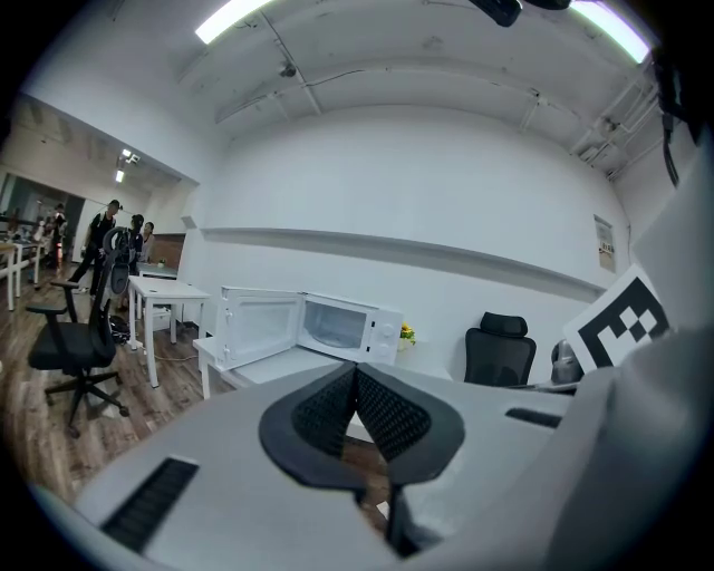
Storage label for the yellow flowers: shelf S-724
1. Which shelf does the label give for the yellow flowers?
Shelf S-724
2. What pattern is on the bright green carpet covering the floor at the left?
The floor at the left isn't green carpet; it is brownish and looks like wood planks.
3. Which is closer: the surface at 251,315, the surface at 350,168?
The surface at 251,315 is closer.
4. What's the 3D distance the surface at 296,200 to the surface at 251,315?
roughly 1.35 metres
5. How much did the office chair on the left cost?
The photo can't tell us how much the chair cost.
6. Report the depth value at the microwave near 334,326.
The microwave near 334,326 sits about 0.97 metres away.
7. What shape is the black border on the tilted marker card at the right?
The black border on the card is square.
